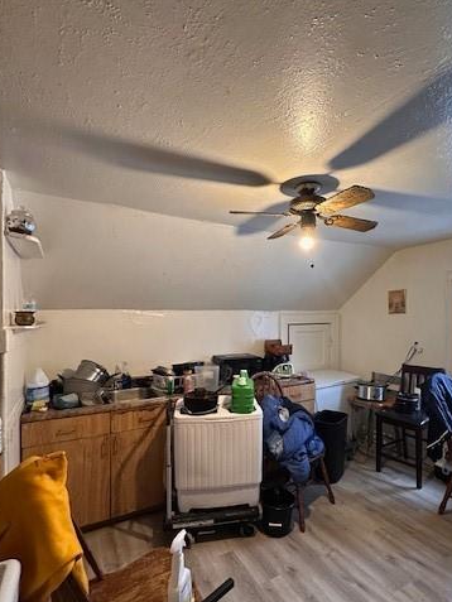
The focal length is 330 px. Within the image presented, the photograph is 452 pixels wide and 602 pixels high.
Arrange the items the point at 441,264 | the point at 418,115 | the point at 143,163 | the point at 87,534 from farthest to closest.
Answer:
1. the point at 441,264
2. the point at 87,534
3. the point at 143,163
4. the point at 418,115

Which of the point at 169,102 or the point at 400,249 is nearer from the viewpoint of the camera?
the point at 169,102

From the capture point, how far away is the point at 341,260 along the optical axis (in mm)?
3657

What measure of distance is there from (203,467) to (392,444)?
95.4 inches

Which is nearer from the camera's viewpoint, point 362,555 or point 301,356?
point 362,555

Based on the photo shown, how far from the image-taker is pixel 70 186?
6.82ft

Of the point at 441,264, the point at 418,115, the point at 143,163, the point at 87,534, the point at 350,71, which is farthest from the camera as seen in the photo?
the point at 441,264

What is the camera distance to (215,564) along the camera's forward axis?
2015 mm

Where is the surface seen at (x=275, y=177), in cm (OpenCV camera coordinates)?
(28, -68, 190)

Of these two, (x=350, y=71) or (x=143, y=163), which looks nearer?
(x=350, y=71)

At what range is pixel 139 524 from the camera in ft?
8.24

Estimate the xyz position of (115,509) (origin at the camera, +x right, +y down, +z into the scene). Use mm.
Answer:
(-837, 1596, 2511)

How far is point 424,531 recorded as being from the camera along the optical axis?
2.24m

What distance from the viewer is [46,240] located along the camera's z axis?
2.47 meters

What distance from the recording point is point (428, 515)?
2.42m

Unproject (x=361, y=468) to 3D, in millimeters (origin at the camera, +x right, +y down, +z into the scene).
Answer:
(1394, 1726, 3257)

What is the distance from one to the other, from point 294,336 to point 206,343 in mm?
1225

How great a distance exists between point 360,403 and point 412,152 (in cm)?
266

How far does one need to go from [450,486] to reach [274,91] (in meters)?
2.94

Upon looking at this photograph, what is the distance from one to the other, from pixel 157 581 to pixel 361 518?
183 cm

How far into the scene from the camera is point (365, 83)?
1130 millimetres

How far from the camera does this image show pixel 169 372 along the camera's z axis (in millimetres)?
3038

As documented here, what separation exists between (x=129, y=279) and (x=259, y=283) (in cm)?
133
